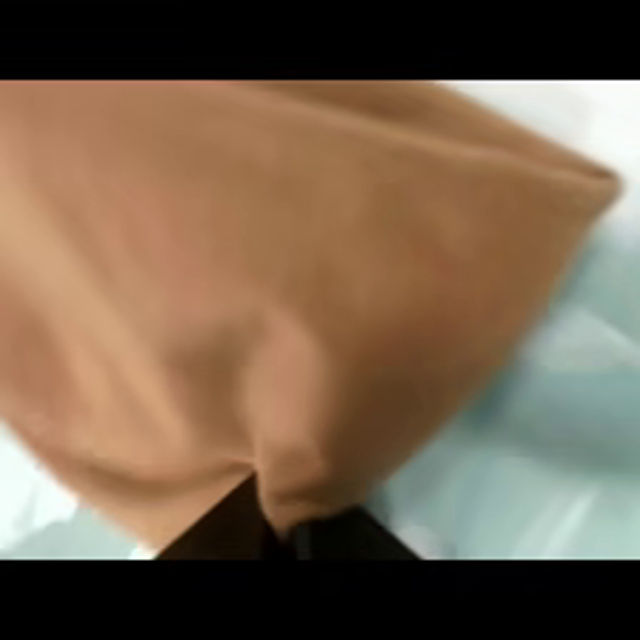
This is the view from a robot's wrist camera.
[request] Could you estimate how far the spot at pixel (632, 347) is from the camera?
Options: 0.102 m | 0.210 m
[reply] 0.102 m
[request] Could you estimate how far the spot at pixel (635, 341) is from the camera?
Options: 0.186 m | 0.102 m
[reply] 0.102 m
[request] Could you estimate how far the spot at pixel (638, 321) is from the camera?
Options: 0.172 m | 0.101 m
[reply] 0.101 m
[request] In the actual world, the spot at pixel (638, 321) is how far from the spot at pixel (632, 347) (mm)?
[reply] 4 mm
